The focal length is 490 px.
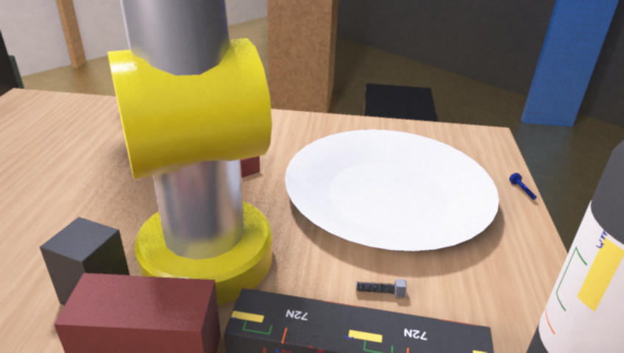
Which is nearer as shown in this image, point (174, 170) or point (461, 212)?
point (174, 170)

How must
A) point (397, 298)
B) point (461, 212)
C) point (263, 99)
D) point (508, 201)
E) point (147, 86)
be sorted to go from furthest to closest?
point (508, 201)
point (461, 212)
point (397, 298)
point (263, 99)
point (147, 86)

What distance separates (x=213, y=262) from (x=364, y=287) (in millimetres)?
133

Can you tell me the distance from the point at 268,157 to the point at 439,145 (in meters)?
0.216

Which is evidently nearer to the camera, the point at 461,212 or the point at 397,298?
the point at 397,298

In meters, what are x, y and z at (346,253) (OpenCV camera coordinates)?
(0.034, 0.075, 0.484)

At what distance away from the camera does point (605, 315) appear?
29.9 cm

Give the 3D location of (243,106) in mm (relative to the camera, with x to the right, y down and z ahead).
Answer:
(-49, -50, 349)

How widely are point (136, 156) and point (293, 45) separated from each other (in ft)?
7.465

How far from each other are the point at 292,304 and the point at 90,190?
1.003 feet

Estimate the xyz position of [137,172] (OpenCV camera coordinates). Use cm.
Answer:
(-12.4, -0.3, 35.0)

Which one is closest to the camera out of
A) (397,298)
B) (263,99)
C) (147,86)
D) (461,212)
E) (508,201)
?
(147,86)

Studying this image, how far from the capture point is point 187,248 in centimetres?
41.5

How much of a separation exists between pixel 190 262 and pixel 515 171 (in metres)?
0.417

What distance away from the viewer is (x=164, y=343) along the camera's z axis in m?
0.333

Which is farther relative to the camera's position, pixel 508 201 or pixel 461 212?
pixel 508 201

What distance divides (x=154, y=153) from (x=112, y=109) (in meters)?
0.436

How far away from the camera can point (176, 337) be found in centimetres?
32.9

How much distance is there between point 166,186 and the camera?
1.257ft

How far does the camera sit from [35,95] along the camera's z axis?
2.475 ft

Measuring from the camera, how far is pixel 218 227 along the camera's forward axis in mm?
409

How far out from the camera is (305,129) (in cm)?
69.2

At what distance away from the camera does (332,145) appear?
621 mm
